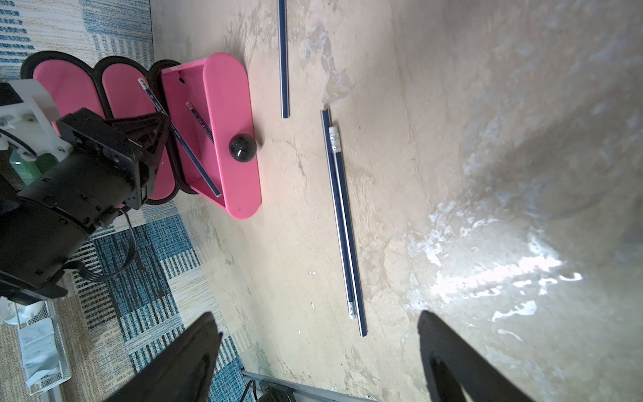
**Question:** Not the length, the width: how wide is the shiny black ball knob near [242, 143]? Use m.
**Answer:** 0.03 m.

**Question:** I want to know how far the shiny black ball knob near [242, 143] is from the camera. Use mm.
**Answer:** 253 mm.

